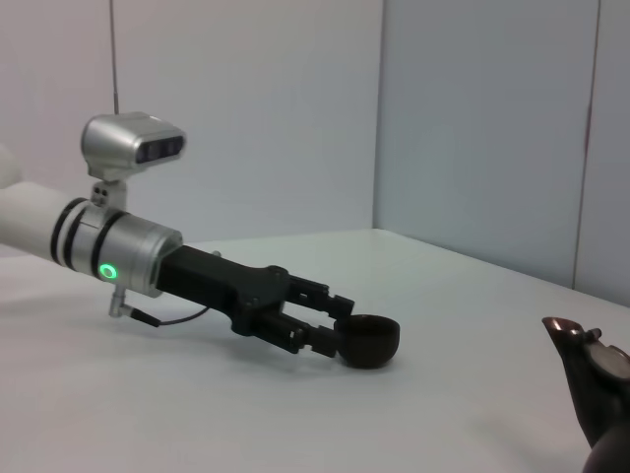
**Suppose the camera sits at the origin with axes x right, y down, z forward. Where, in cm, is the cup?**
(3.5, 7.6, 43.8)

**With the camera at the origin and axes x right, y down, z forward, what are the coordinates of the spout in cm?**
(12.2, 5.9, 27.8)

